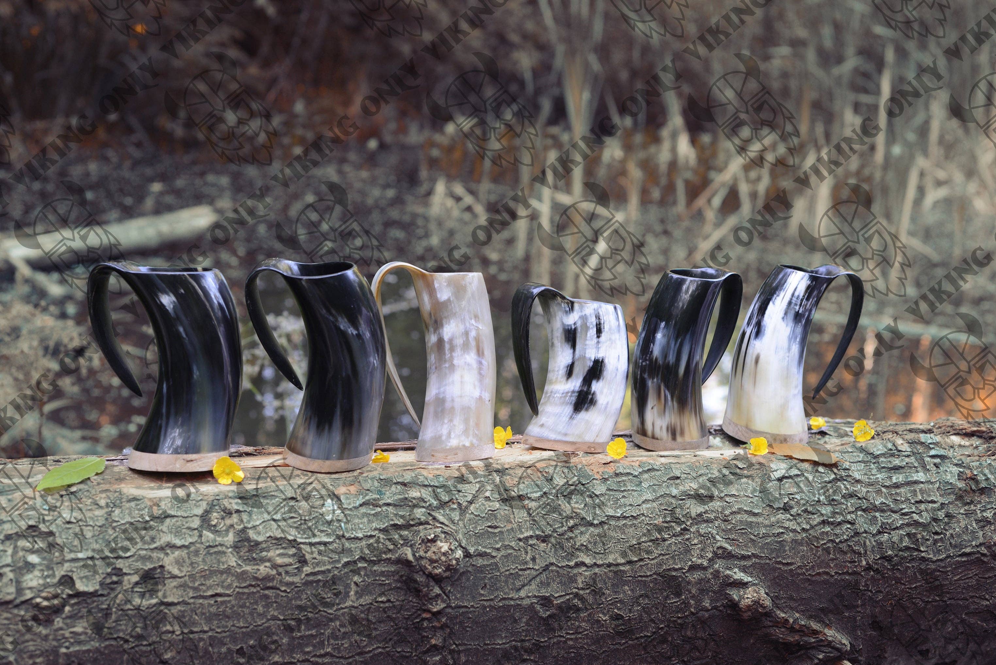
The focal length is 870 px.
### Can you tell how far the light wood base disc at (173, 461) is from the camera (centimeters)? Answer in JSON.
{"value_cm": 63.4}

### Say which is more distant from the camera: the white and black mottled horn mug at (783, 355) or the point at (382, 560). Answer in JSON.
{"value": "white and black mottled horn mug at (783, 355)"}

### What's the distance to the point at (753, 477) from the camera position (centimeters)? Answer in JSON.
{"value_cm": 70.7}

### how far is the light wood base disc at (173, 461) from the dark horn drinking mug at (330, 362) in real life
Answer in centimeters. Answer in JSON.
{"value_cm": 13.3}

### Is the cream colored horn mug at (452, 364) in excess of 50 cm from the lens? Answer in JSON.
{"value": true}

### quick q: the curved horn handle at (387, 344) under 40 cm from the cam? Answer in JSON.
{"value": false}

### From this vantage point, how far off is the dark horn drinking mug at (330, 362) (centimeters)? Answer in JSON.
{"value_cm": 65.1}

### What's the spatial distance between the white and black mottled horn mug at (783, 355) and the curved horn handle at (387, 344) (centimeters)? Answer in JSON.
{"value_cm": 33.7}

